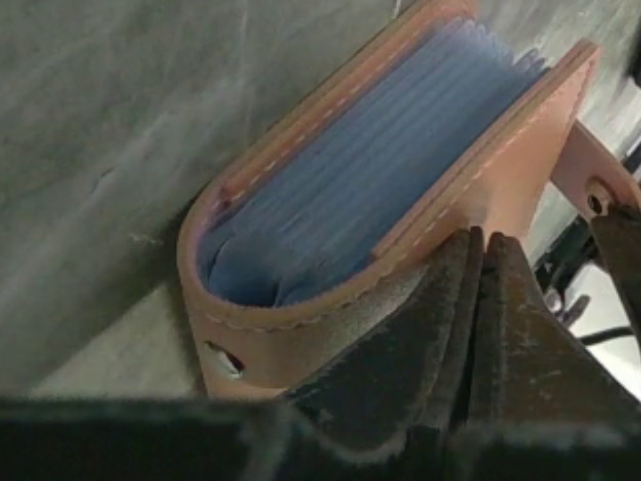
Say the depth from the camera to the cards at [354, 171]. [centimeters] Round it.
13 cm
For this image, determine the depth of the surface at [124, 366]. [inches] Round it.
5 in
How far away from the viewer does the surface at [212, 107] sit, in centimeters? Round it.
11 cm
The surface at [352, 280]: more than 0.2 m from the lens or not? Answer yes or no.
no
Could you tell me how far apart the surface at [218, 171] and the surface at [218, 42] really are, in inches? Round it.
1 in
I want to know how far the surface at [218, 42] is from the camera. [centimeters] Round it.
10 cm
